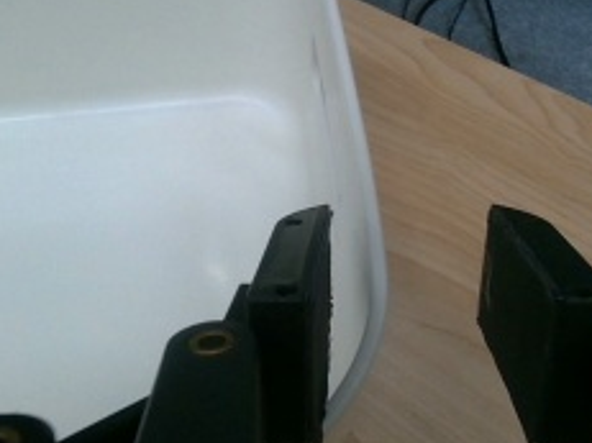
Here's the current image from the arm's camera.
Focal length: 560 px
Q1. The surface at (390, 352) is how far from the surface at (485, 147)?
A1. 107 mm

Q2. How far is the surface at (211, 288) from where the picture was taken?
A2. 203 mm

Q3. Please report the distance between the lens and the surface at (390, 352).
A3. 183 mm

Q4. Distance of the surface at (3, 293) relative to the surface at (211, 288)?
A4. 74 mm

